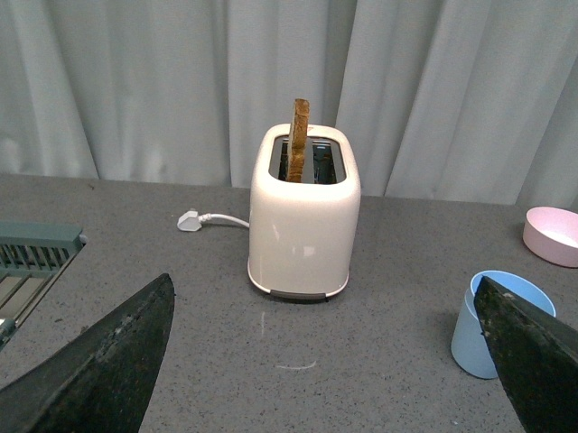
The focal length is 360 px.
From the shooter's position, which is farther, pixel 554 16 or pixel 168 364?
pixel 554 16

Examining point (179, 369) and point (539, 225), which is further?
point (539, 225)

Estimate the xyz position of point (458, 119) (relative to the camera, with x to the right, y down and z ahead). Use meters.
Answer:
(0.297, -0.179, 0.627)

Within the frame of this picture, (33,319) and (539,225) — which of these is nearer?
(33,319)

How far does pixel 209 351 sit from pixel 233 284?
0.352ft

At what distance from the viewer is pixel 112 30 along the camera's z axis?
0.578m

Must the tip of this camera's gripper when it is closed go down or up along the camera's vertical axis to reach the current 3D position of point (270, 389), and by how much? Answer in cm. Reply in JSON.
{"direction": "down", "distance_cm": 15.5}

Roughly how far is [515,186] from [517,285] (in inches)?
15.36

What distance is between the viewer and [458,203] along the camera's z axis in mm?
718

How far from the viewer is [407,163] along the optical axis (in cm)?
66.6

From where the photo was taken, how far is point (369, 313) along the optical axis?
1.519 ft

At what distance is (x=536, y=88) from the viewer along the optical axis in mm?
589

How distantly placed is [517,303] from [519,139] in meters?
0.689

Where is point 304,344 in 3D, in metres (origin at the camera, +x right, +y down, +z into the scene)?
(0.019, 0.142, 0.419)

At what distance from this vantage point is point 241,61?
58.3cm

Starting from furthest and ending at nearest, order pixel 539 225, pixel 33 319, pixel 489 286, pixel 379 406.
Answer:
pixel 539 225 → pixel 33 319 → pixel 379 406 → pixel 489 286

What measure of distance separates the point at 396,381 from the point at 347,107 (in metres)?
0.423

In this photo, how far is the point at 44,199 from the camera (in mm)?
653

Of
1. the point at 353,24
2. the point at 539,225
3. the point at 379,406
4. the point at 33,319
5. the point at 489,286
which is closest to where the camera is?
the point at 489,286

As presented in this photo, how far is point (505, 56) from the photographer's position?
566mm

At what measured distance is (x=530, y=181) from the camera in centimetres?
70.7

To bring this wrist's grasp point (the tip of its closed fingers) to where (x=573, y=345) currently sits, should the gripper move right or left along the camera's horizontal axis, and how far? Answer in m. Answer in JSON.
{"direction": "right", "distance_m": 0.046}

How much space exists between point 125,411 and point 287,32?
58.4 centimetres

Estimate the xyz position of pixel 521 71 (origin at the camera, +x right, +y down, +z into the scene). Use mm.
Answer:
(377, -243, 577)

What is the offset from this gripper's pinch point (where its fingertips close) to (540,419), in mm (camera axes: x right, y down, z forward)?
(44, 24, -25)

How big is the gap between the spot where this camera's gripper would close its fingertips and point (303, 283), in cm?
35.0

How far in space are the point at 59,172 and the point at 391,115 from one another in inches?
25.84
